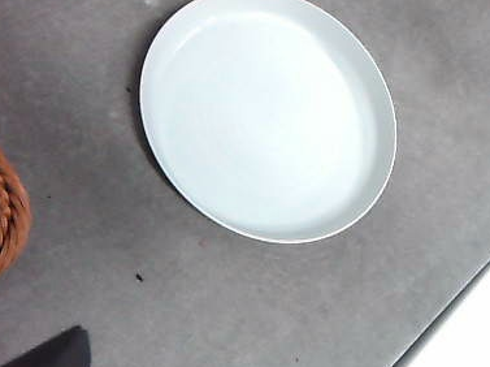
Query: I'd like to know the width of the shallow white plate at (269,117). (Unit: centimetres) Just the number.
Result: 18.8
